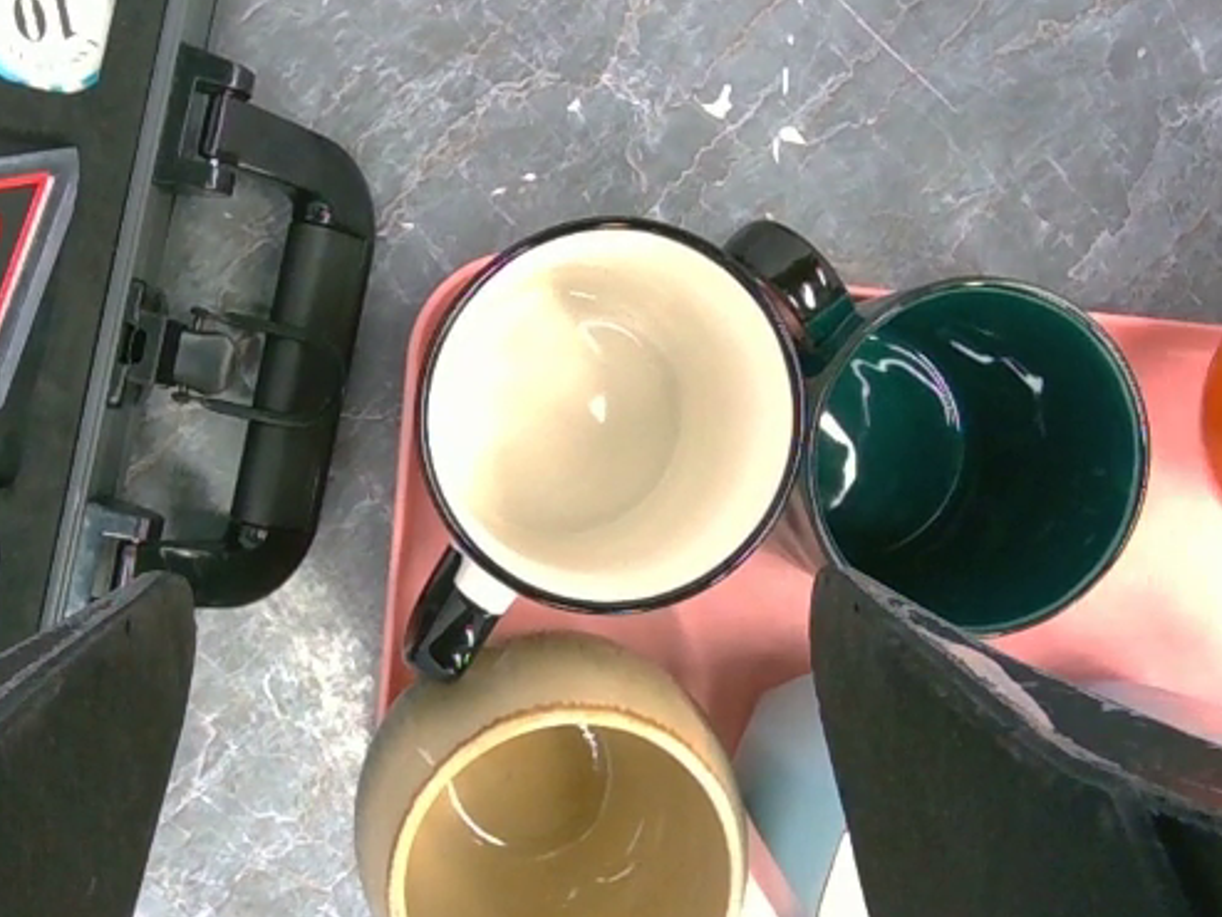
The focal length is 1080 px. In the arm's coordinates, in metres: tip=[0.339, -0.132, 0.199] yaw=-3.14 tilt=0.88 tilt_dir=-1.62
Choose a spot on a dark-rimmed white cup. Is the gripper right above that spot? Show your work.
Dark-rimmed white cup: pixel (608, 412)
Going straight down, the gripper lands at: (473, 542)
Gap right in the image ≈ 0.044 m
Gap up in the image ≈ 0.032 m
Image right, in the arm's axes = (cos(yaw), sin(yaw)) = (cos(-3.14), sin(-3.14)) = (-1.000, -0.002)
Image up, in the arm's axes = (-sin(yaw), cos(yaw)) = (0.002, -1.000)
Move = gap right × image right + gap up × image up = 0.044 × (-1.000, -0.002) + 0.032 × (0.002, -1.000) = (-0.044, -0.032) m
New position = tip + move = (0.339, -0.132) + (-0.044, -0.032) = (0.295, -0.164) m
Distance to move = √((-0.044)² + (-0.032)²) = 0.054 m
Lined up (within 0.02 m)? 0.054 ≥ 0.02, so no
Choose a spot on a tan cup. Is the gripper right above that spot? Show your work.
Tan cup: pixel (558, 866)
Going straight down, the gripper lands at: (473, 542)
Gap right in the image ≈ 0.027 m
Gap up in the image ≈ -0.103 m
Image right, in the arm's axes = (cos(yaw), sin(yaw)) = (cos(-3.14), sin(-3.14)) = (-1.000, -0.002)
Image up, in the arm's axes = (-sin(yaw), cos(yaw)) = (0.002, -1.000)
Move = gap right × image right + gap up × image up = 0.027 × (-1.000, -0.002) + (-0.103) × (0.002, -1.000) = (-0.027, 0.103) m
New position = tip + move = (0.339, -0.132) + (-0.027, 0.103) = (0.312, -0.029) m
Distance to move = √((-0.027)² + 0.103²) = 0.106 m
Lined up (within 0.02 m)? 0.106 ≥ 0.02, so no
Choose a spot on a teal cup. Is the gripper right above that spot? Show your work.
Teal cup: pixel (975, 447)
Going straight down, the gripper lands at: (473, 542)
Gap right in the image ≈ 0.159 m
Gap up in the image ≈ 0.021 m
Image right, in the arm's axes = (cos(yaw), sin(yaw)) = (cos(-3.14), sin(-3.14)) = (-1.000, -0.002)
Image up, in the arm's axes = (-sin(yaw), cos(yaw)) = (0.002, -1.000)
Move = gap right × image right + gap up × image up = 0.159 × (-1.000, -0.002) + 0.021 × (0.002, -1.000) = (-0.159, -0.021) m
New position = tip + move = (0.339, -0.132) + (-0.159, -0.021) = (0.180, -0.153) m
Distance to move = √((-0.159)² + (-0.021)²) = 0.160 m
Lined up (within 0.02 m)? 0.160 ≥ 0.02, so no
